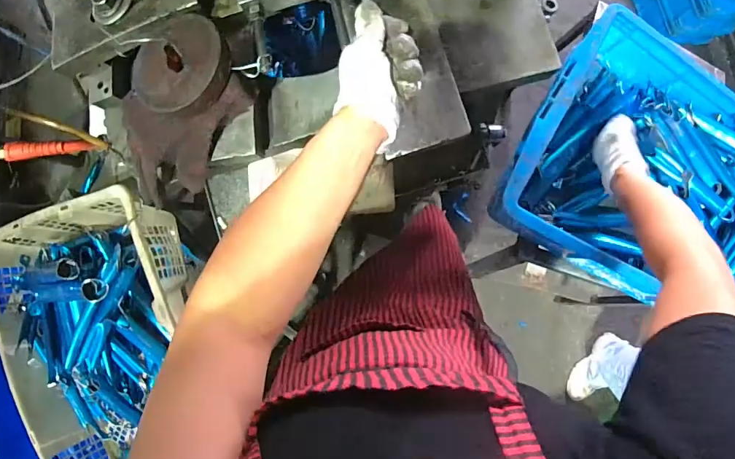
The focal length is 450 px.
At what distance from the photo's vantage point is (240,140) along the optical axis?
471 millimetres

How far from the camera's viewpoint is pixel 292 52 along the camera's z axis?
4.041 ft

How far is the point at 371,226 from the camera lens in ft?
4.213

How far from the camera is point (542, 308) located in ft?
4.080

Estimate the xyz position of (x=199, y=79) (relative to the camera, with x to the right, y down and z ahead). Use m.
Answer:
(-0.161, -0.131, 0.377)

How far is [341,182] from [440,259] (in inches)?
15.94

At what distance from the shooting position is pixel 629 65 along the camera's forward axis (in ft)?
1.929

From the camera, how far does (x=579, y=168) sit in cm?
62.8

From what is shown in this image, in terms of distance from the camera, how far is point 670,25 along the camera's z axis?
3.658 feet

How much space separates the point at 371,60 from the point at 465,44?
20.4 centimetres

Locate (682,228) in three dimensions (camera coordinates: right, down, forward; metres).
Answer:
(0.276, 0.005, 0.325)

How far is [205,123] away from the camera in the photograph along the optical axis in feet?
1.368

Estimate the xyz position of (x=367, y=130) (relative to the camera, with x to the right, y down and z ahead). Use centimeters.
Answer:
(-0.1, -8.1, 36.3)

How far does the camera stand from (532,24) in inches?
19.81
